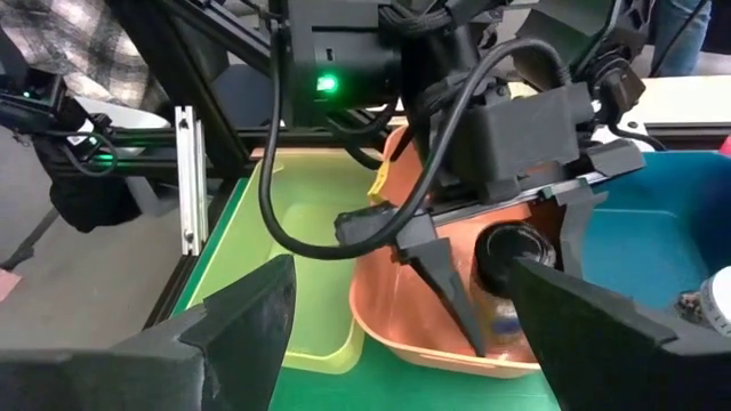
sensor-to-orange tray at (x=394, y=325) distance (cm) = 30.4
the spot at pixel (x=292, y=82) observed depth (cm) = 18.7
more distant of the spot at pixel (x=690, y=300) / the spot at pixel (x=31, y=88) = spot at pixel (x=31, y=88)
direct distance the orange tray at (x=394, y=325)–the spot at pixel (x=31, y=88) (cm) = 50.1
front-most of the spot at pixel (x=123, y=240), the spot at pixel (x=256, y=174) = spot at pixel (x=256, y=174)
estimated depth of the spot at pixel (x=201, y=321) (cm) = 6.6
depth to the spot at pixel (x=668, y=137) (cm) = 37.2
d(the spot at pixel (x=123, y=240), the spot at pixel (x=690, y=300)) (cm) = 182.0
